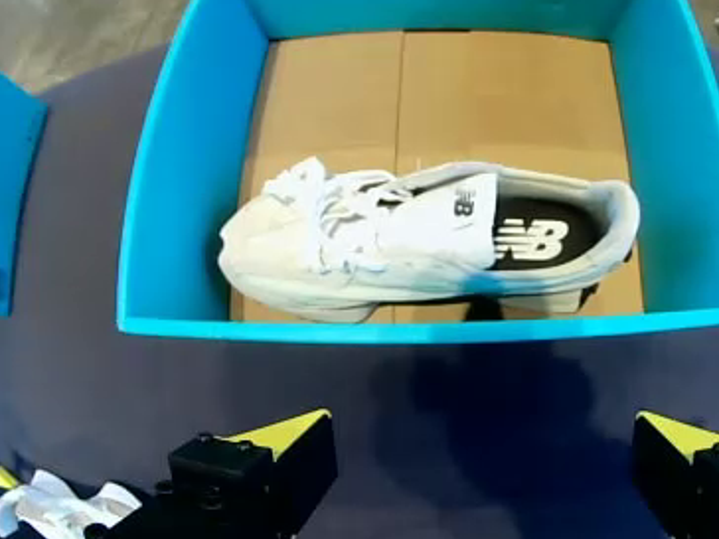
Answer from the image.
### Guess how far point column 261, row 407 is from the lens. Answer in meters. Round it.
0.34 meters

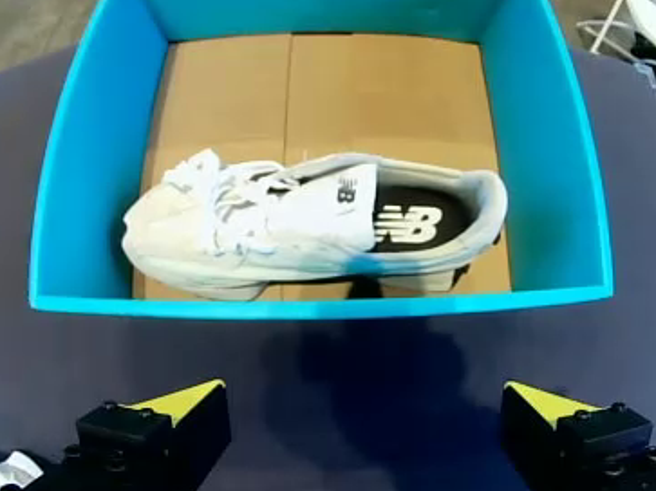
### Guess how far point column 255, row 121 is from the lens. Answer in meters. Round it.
0.35 meters

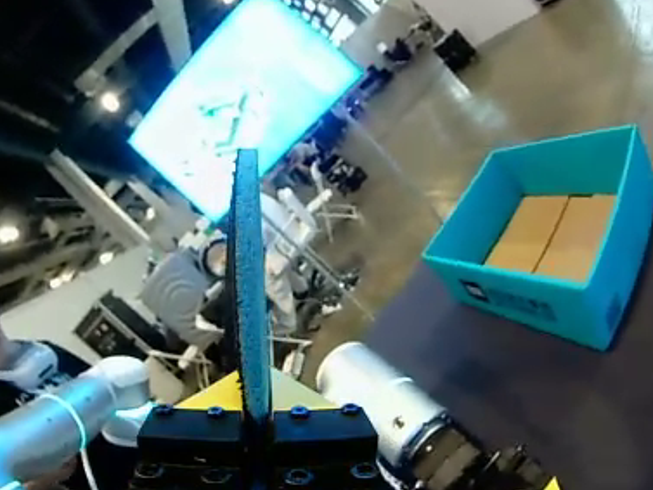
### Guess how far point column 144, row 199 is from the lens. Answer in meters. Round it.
6.04 meters

